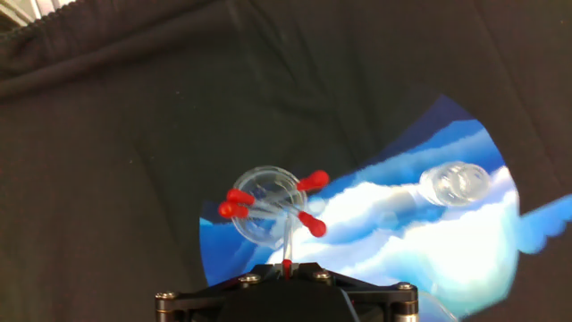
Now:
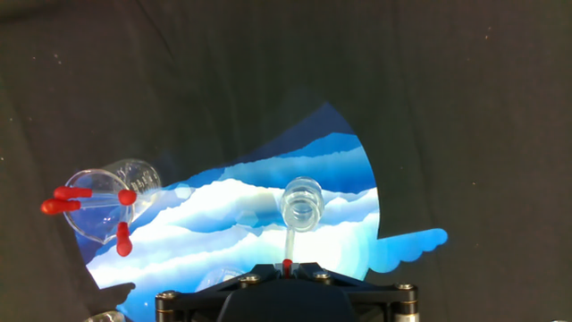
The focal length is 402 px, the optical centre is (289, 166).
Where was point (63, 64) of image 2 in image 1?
[187, 99]
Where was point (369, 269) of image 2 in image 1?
[518, 251]
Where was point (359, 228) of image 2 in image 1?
[500, 209]
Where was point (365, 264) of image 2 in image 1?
[512, 246]
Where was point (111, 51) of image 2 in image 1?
[234, 80]
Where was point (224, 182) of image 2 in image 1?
[357, 188]
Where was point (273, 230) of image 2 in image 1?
[416, 228]
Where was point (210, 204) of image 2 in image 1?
[347, 213]
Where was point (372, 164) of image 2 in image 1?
[496, 143]
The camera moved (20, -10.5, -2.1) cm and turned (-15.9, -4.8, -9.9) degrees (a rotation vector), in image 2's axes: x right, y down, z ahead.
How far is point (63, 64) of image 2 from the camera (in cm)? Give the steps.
In image 1: (187, 99)
Lens distortion: small
Corrected for the turn = (187, 99) rotated by (15.9, 4.8, 9.9) degrees = (238, -37)
Disparity in x = 238 − 63 = 175 px
Pixels from centre = 238 − 289 = -51 px
Depth = (focal length × move right − pixels from centre × move ahead) / disparity = (402 × 20 − (-51) × (-2.1)) / 175 = (8040 − 107.1) / 175 = 7932.9 / 175 = 45.3 cm
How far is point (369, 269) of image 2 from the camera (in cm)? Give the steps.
In image 1: (518, 251)
Lens distortion: small
Corrected for the turn = (518, 251) rotated by (15.9, 4.8, 9.9) degrees = (547, 182)
Disparity in x = 547 − 369 = 178 px
Pixels from centre = 547 − 289 = 258 px
Depth = (focal length × move right − pixels from centre × move ahead) / disparity = (402 × 20 − 258 × (-2.1)) / 178 = (8040 − (-541.8)) / 178 = 8581.8 / 178 = 48.2 cm
